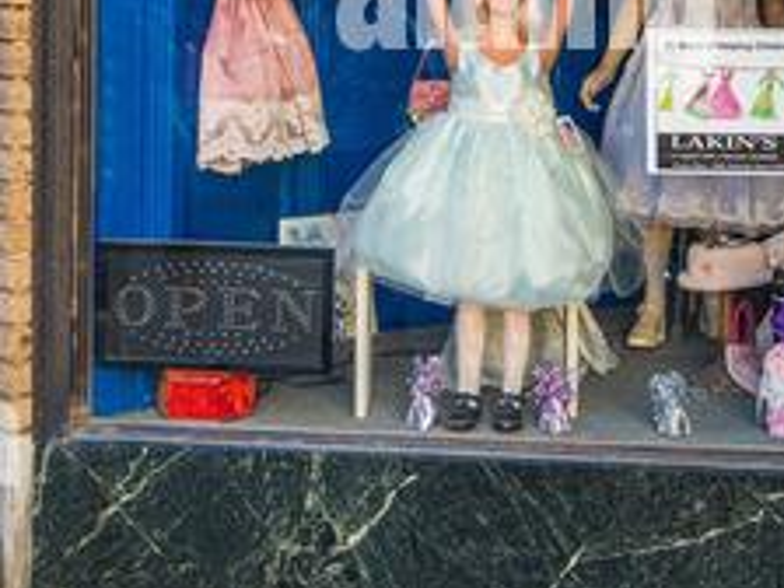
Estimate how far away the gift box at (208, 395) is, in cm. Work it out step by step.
Opposite edges: (157, 394), (259, 396)
Actual span: about 26.3 cm
Apparent span = sqrt((259 - 157)^2 + (396 - 394)^2) = 102 px
Focal length: about 2310 px
Distance = focal length * actual span / apparent span = 2310 * 26.3 / 102 = 595.6 cm
